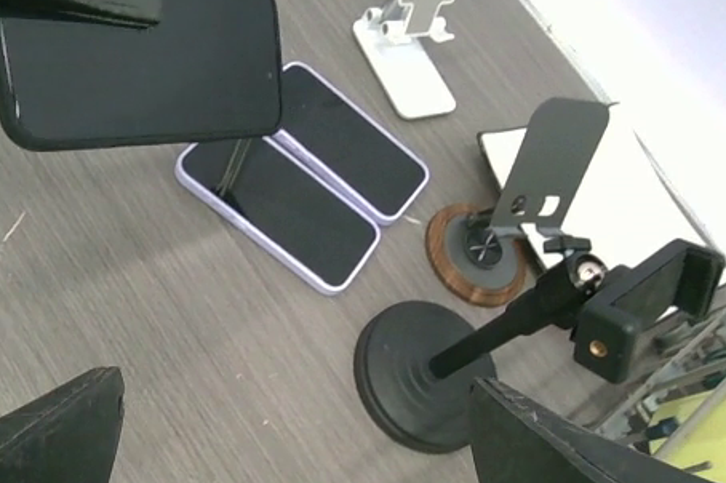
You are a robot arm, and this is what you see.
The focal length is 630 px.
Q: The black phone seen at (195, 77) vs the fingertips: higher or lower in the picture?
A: higher
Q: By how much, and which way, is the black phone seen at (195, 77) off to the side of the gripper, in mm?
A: left by 47 mm
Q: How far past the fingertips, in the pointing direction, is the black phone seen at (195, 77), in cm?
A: 18.4 cm
